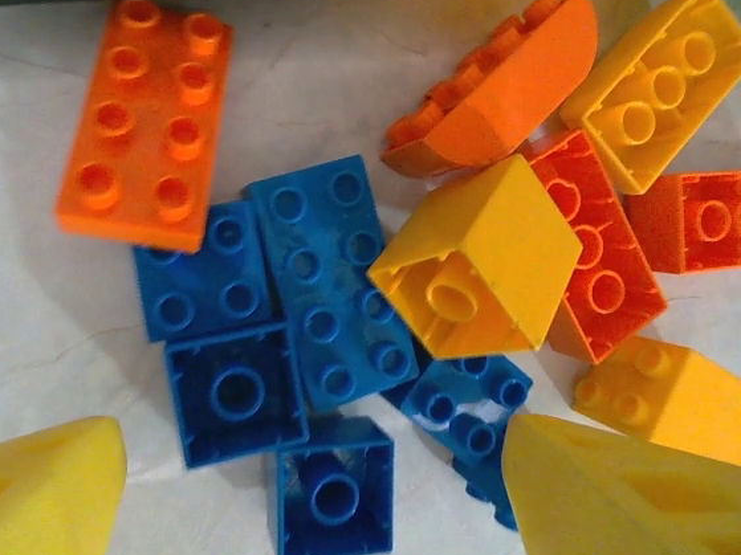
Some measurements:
<question>Would a ruler show the orange lego at pixel (138, 175) as wider than 0.7 inches?</question>
<answer>yes</answer>
<question>I want to know how far the orange lego at pixel (138, 175) is from the camera. Give it in inches. Reply in plain English.</question>
<answer>Looks like 4.6 inches.</answer>
<question>What's the range from the camera to the blue lego at pixel (212, 290) in inches? Reply in plain English.</question>
<answer>Maybe 5.1 inches.</answer>
